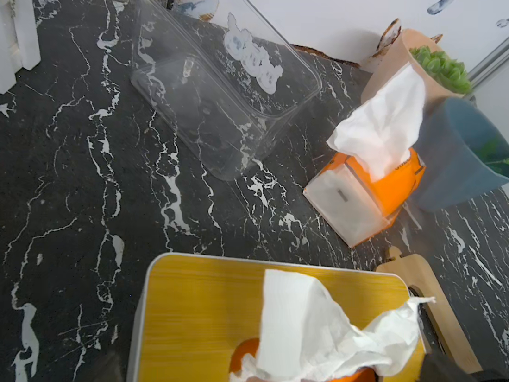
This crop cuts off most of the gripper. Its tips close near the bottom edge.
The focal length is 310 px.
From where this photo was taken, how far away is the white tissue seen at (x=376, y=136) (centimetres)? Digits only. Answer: 37
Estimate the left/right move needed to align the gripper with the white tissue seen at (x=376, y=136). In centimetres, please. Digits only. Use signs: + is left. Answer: -12
